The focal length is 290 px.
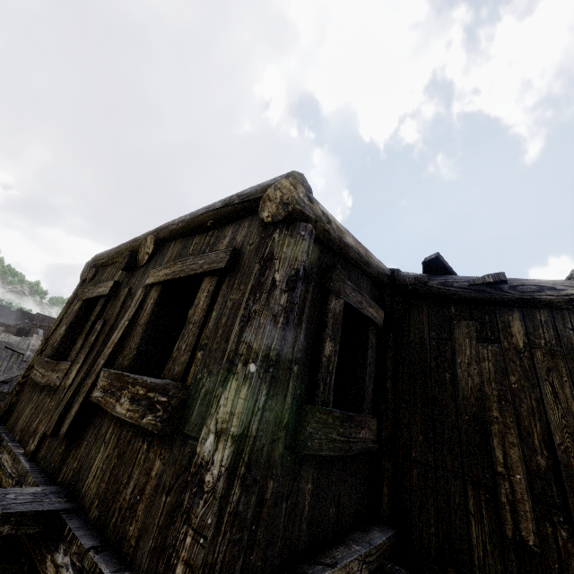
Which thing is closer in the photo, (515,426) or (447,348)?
(515,426)

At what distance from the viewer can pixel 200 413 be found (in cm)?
178

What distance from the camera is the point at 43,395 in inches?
142

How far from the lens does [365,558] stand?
6.97ft

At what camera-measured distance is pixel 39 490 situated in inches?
86.9

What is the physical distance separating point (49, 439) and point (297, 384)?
8.80ft

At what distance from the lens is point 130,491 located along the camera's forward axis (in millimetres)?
1843

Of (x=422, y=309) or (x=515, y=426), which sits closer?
(x=515, y=426)

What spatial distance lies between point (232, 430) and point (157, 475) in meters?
0.63

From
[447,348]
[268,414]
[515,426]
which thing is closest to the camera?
[268,414]

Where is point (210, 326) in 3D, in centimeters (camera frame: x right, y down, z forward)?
(-58, 30, 217)

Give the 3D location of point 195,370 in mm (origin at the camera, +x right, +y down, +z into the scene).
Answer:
(-640, 590, 2018)

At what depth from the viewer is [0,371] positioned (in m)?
12.3

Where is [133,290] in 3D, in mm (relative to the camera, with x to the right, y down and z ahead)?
(-1885, 38, 3518)

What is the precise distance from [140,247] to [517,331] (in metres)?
4.59

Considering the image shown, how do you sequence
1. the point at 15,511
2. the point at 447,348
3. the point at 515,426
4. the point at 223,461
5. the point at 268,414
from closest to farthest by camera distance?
the point at 223,461, the point at 268,414, the point at 15,511, the point at 515,426, the point at 447,348

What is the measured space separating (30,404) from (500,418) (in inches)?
214

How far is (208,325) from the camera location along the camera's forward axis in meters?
2.20

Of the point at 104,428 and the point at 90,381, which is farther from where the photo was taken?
the point at 90,381

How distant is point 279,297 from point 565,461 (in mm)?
2692

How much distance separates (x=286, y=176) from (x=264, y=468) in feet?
7.31

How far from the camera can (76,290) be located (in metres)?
4.93

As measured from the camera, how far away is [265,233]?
2395 mm
